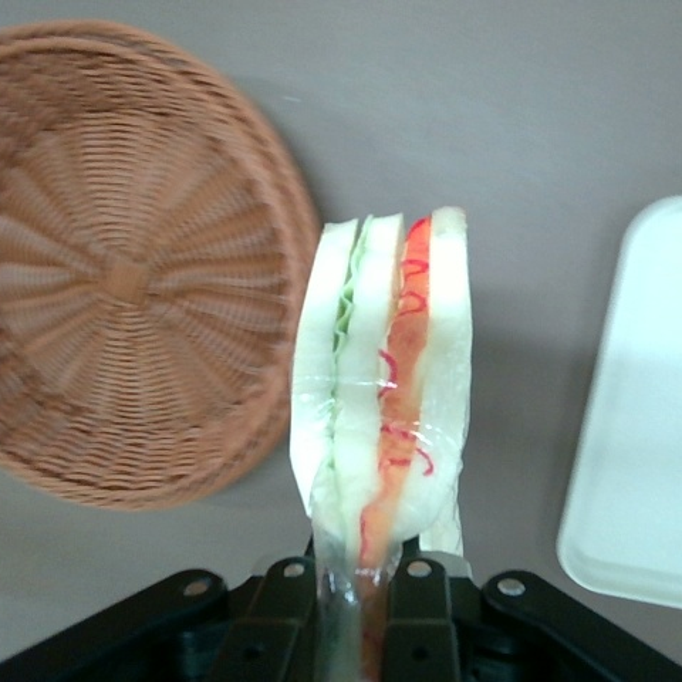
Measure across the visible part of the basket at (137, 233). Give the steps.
True size ≈ 28.4 cm
Edge pixels: (137, 30), (137, 507)
Size in pixels = 507 - 30 = 477 px
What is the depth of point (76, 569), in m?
0.440
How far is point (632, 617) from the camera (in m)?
0.390
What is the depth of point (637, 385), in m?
0.356
